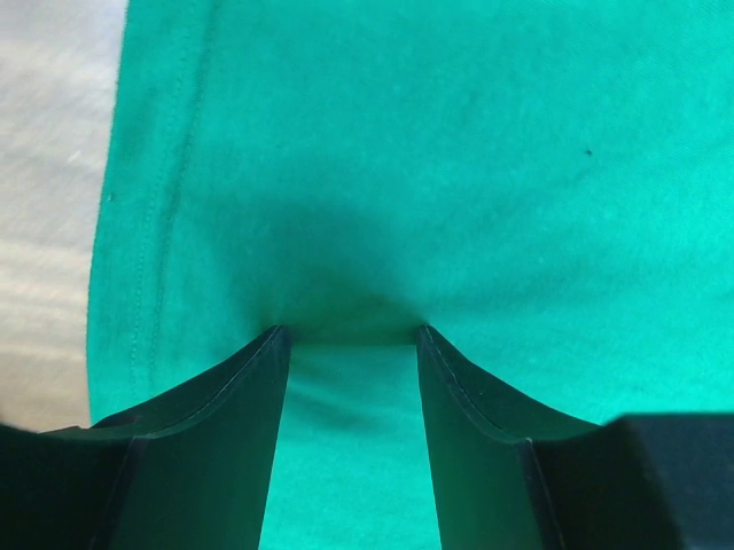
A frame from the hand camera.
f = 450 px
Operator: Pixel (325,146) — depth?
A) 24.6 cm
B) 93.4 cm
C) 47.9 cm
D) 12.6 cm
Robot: D
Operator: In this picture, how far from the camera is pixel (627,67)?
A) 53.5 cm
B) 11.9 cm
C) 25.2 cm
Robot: B
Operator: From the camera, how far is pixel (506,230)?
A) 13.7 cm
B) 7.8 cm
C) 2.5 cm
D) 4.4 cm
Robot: A
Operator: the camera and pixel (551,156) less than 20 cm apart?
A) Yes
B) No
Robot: A
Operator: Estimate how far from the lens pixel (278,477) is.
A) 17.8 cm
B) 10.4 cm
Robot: A
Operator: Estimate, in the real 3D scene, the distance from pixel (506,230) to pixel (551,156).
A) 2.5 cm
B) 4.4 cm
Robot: A
